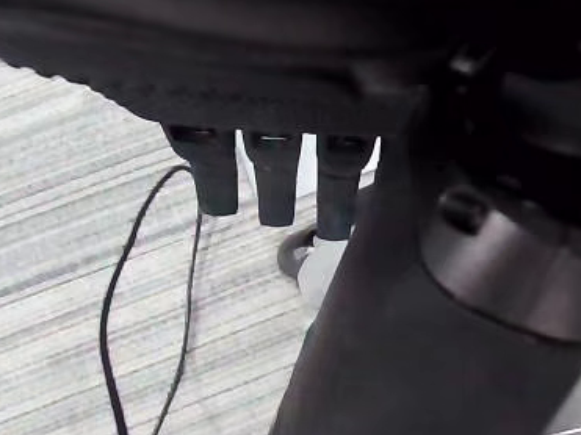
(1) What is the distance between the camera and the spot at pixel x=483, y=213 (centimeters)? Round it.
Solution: 6 centimeters
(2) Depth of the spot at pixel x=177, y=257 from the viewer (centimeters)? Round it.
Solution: 62 centimeters
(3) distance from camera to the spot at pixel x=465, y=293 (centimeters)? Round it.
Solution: 6 centimeters
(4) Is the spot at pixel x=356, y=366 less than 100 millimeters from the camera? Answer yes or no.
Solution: yes
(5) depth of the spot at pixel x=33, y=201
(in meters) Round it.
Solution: 0.66 meters
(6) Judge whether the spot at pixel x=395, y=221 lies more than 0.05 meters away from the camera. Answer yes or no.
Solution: yes
